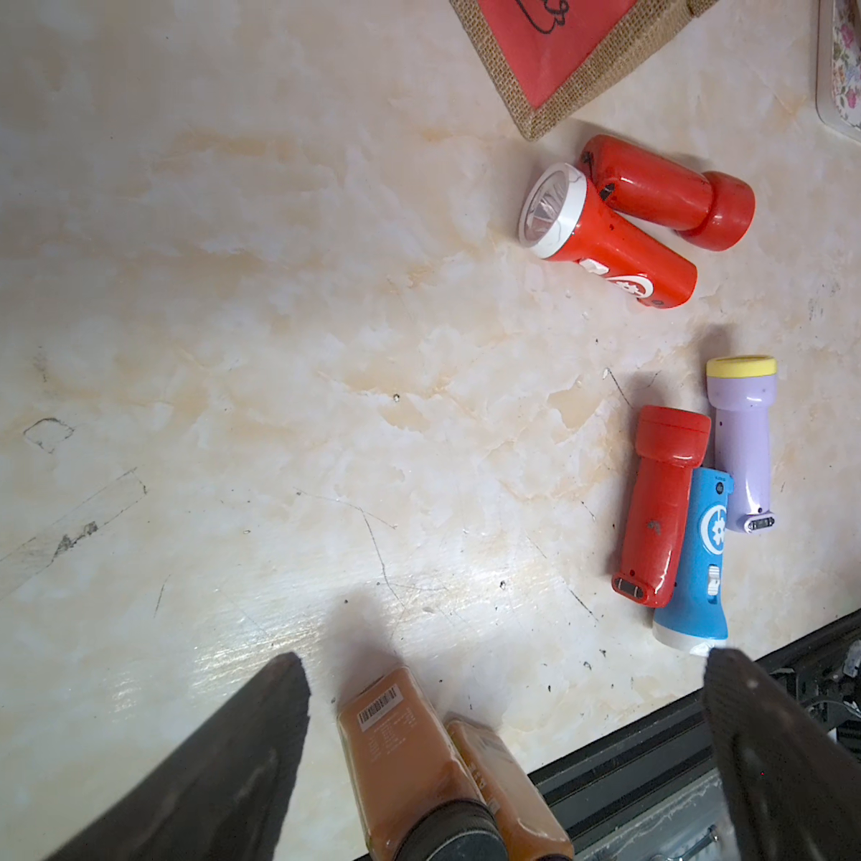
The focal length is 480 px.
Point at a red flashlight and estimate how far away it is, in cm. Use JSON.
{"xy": [675, 432], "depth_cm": 30.3}
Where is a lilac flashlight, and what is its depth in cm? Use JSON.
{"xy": [742, 378], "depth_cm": 33.4}
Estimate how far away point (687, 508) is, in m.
0.312
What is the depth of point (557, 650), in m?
0.315
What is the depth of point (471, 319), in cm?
27.9
